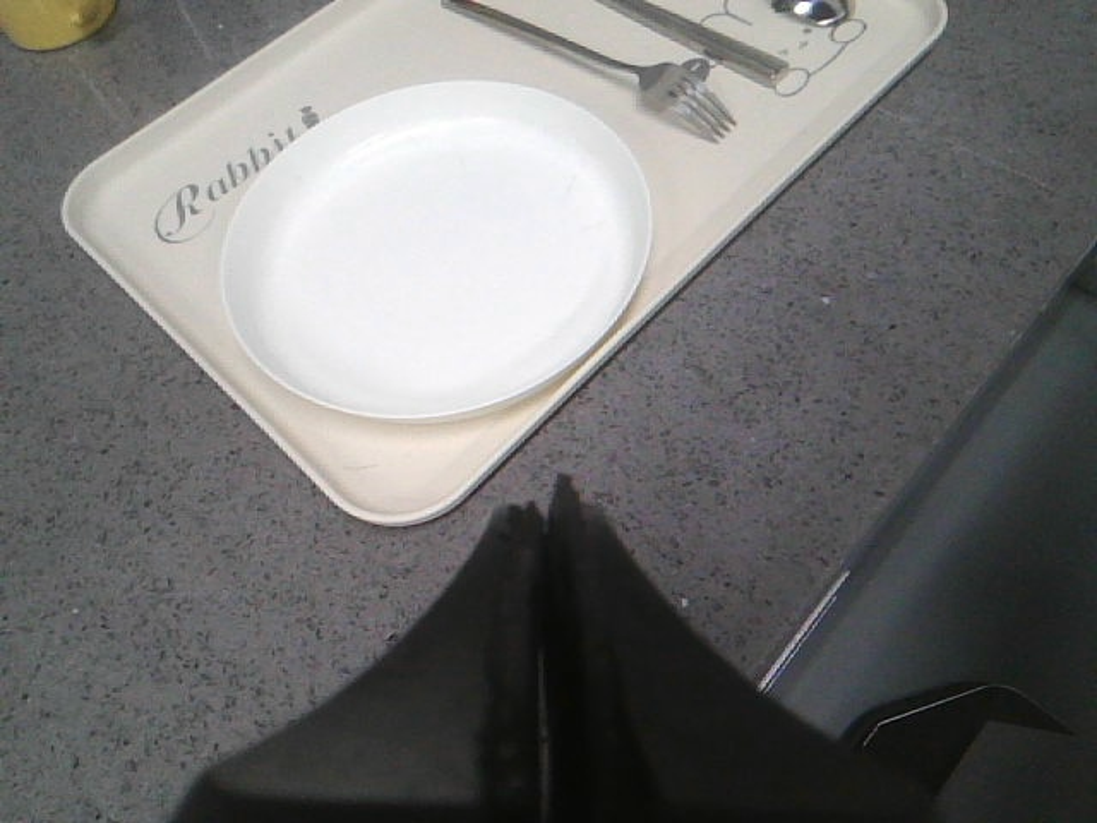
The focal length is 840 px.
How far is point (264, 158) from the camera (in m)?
0.420
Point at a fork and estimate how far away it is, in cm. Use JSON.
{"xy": [676, 90], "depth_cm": 41.2}
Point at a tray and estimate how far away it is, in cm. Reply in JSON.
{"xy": [149, 206], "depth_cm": 41.1}
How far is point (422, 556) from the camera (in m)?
0.303
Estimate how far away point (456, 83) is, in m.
0.403
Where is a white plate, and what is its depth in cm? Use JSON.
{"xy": [443, 244], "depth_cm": 37.4}
